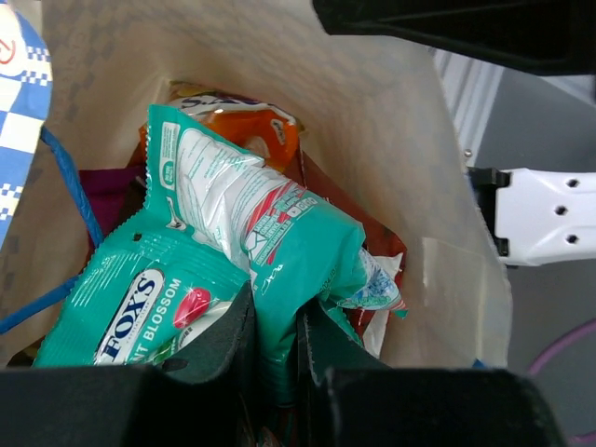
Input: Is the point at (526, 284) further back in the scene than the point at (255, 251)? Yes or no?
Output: Yes
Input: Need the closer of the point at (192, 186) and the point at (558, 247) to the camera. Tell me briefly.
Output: The point at (192, 186), by the look of it.
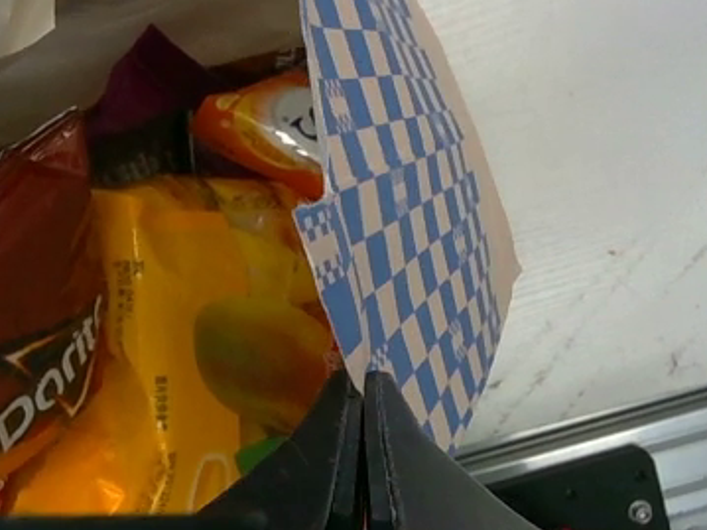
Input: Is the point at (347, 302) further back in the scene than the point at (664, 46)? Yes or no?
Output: No
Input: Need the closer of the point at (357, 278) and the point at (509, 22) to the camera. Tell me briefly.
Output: The point at (357, 278), by the look of it.
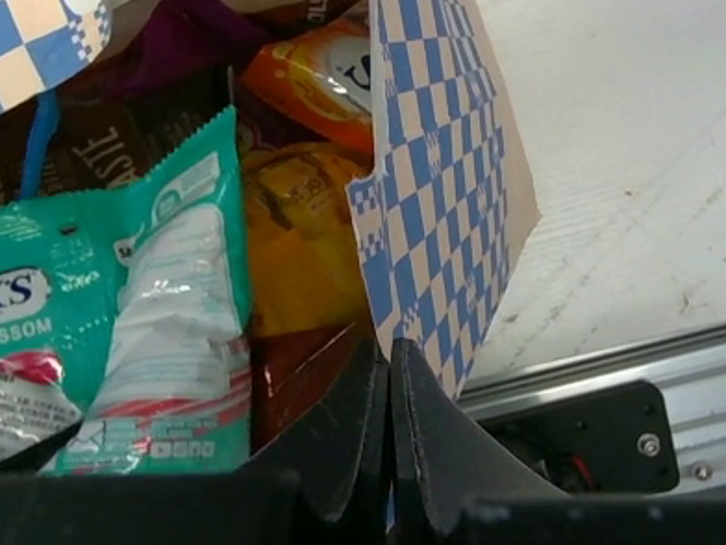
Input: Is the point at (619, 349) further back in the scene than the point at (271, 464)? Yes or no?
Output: Yes
